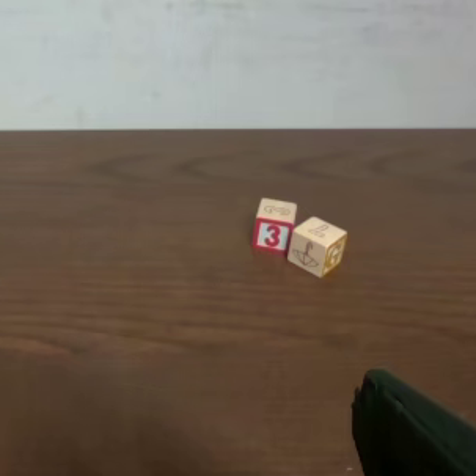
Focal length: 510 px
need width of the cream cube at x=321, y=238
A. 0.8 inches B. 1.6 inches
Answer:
B
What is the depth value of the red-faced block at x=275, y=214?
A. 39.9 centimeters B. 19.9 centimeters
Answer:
A
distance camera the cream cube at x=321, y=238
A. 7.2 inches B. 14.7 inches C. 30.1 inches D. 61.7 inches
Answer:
B
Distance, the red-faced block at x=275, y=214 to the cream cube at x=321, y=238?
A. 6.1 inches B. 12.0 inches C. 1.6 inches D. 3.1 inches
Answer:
C
